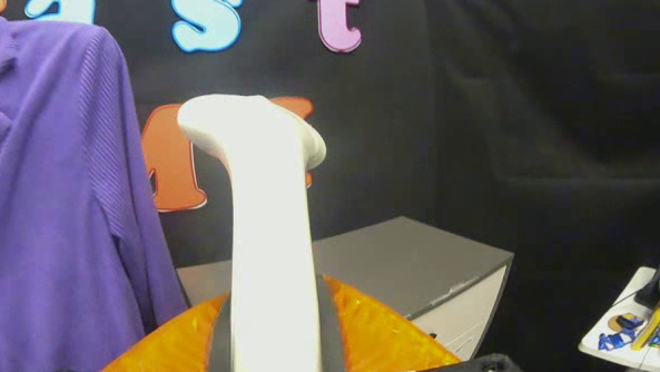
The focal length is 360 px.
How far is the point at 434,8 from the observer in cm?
120.7

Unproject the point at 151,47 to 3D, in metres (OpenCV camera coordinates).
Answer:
(-0.438, -0.390, 0.766)

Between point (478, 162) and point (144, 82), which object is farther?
point (478, 162)

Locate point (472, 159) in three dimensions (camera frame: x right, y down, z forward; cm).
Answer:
(52.3, -9.5, 126.2)

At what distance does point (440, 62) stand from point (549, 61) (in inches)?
16.93

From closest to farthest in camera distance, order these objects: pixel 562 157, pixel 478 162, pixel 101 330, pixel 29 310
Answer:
pixel 29 310
pixel 101 330
pixel 562 157
pixel 478 162

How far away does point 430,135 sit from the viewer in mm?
1297

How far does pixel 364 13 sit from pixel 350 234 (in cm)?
82.7

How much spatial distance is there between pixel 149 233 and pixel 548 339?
4.692 feet

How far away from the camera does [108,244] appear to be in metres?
0.25

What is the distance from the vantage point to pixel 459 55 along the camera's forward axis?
1201 mm

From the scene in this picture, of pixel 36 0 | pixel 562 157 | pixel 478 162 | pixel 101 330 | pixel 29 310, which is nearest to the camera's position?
pixel 29 310

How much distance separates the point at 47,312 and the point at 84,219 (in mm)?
105

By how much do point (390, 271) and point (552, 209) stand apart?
0.79 m

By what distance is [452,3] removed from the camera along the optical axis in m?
1.16

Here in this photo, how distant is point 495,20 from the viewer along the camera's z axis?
41.78 inches

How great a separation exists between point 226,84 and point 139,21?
0.30m

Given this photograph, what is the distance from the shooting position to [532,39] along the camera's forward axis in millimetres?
990

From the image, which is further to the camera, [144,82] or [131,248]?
[144,82]

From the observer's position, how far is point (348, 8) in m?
1.05

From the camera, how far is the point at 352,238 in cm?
76.1

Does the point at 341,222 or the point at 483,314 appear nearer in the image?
the point at 483,314

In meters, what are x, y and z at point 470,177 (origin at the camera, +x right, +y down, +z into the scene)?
(0.518, -0.023, 1.278)
